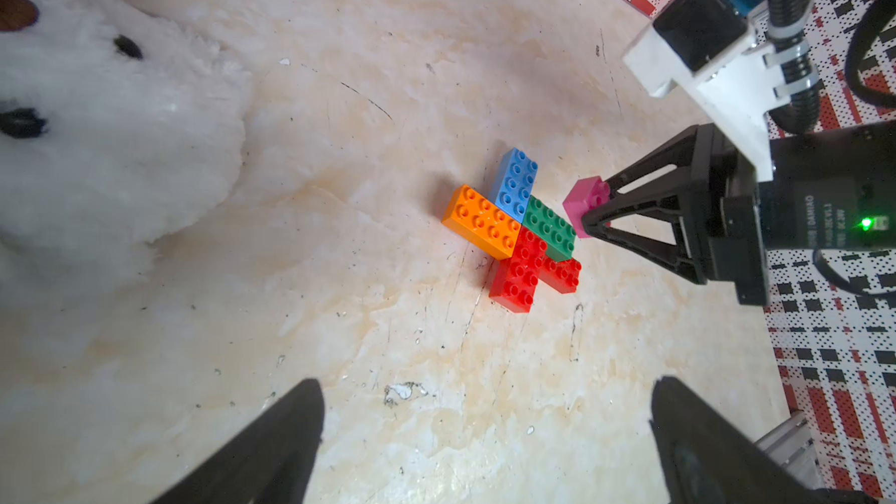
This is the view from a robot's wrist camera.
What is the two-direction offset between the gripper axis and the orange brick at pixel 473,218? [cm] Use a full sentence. It's 1.0 cm to the left and 4.3 cm down in the gripper's frame.
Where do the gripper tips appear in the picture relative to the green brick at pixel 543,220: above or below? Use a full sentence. In the picture, the gripper tips are below the green brick at pixel 543,220.
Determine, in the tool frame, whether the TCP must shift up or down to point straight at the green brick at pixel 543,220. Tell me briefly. The gripper should go down.
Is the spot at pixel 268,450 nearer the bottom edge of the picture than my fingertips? Yes.
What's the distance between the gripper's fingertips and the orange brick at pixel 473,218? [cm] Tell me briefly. About 18.2 cm.
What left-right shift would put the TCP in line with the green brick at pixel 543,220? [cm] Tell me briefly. 5.4 cm to the right.
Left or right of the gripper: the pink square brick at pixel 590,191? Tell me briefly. The pink square brick at pixel 590,191? right.
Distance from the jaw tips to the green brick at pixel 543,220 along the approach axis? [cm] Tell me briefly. 21.5 cm.
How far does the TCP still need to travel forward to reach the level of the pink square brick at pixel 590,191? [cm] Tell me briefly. Approx. 16.1 cm.
